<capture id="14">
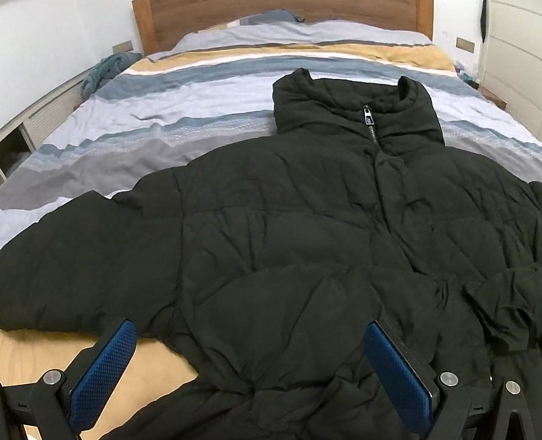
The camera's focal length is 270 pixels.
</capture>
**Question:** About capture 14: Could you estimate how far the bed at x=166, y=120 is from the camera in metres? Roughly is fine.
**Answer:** 0.57 meters

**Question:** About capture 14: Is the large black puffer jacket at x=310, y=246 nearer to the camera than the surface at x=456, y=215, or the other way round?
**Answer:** the large black puffer jacket at x=310, y=246

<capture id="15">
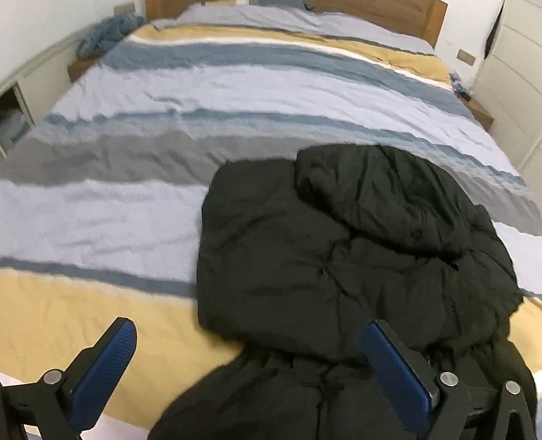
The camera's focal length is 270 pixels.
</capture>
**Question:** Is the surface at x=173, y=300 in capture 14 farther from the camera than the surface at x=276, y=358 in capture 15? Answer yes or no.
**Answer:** no

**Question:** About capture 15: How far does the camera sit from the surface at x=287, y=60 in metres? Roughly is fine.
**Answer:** 0.85 meters

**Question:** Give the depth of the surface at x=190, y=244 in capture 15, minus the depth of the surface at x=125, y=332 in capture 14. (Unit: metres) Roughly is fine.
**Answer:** 0.28 meters

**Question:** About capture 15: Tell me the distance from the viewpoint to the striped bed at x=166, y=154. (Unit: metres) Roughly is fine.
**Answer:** 0.47 meters

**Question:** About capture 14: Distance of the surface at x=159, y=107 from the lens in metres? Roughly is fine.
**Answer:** 0.65 meters

